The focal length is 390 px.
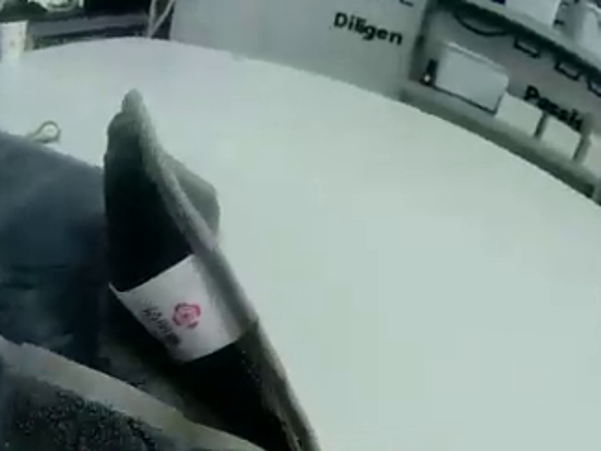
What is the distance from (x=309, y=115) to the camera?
52.7 cm

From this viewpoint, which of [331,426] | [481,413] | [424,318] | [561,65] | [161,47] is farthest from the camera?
[561,65]

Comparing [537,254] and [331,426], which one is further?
[537,254]

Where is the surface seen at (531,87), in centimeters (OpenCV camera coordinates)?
(145.1, -90.4, 204.7)

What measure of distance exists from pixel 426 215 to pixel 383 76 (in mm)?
2293

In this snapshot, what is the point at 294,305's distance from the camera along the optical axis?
0.644 ft

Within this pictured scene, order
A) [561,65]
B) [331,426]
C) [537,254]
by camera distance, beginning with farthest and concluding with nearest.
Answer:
[561,65] → [537,254] → [331,426]

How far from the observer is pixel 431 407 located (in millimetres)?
158

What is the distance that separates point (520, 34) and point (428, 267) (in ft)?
8.02

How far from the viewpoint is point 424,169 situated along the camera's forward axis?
1.490 feet

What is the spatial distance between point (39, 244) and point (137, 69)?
533 millimetres

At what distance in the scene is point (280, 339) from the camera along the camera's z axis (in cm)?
17.3

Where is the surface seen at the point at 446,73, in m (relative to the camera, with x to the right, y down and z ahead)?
(0.794, -0.838, 1.907)

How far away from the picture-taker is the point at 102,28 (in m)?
2.15

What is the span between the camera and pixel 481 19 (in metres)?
2.00

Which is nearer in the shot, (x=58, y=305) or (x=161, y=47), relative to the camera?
(x=58, y=305)

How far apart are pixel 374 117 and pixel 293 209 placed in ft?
1.33

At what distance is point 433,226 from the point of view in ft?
1.06

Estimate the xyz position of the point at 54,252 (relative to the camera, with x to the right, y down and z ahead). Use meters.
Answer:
(-0.125, 0.010, 0.172)

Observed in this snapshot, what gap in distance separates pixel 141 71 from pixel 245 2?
2.21m

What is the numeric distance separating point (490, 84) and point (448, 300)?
202.5 cm

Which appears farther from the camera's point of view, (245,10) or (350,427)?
(245,10)

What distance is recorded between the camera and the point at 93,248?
18.1cm
